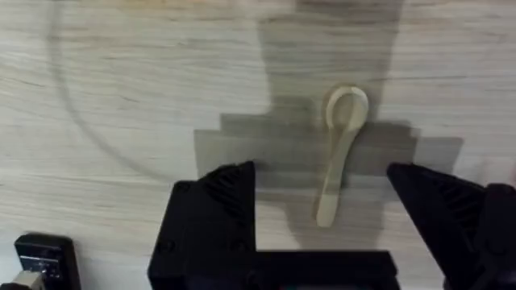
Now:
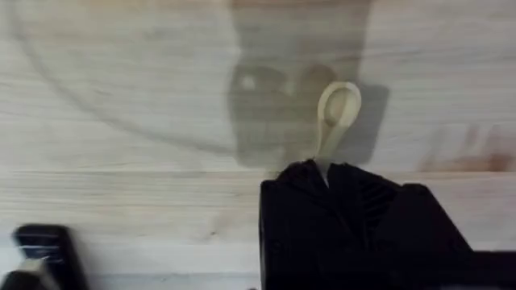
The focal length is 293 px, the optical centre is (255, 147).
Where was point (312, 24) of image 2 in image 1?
[341, 42]
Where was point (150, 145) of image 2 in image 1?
[168, 156]
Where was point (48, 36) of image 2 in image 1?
[84, 40]
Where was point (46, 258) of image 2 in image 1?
[44, 272]
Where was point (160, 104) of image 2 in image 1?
[182, 114]
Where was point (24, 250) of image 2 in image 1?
[21, 260]
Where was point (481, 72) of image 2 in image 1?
out of view
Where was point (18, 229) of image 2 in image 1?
[20, 237]
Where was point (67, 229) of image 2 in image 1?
[72, 242]
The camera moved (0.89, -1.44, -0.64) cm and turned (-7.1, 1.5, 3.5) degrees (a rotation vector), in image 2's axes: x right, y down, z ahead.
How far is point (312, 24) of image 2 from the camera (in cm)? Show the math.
In image 1: (341, 42)
Lens distortion: small
With the camera's turn undone = (341, 42) rotated by (7.1, -1.5, -3.5) degrees = (329, -5)
Disparity in y = -5 - 24 = -29 px
Pixels from centre = -5 - 147 = -152 px
Depth = (focal length · move down - pixels from centre · move ahead) / disparity = (293 · (-1.44) - (-152) · (-0.64)) / (-29) = (-421.92 - 97.28) / (-29) = -519.2 / (-29) = 17.9 cm
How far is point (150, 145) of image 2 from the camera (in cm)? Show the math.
In image 1: (168, 156)
Lens distortion: small
With the camera's turn undone = (168, 156) rotated by (7.1, -1.5, -3.5) degrees = (159, 125)
Disparity in y = 125 - 145 = -20 px
Pixels from centre = 125 - 147 = -22 px
Depth = (focal length · move down - pixels from centre · move ahead) / disparity = (293 · (-1.44) - (-22) · (-0.64)) / (-20) = (-421.92 - 14.08) / (-20) = -436 / (-20) = 21.8 cm
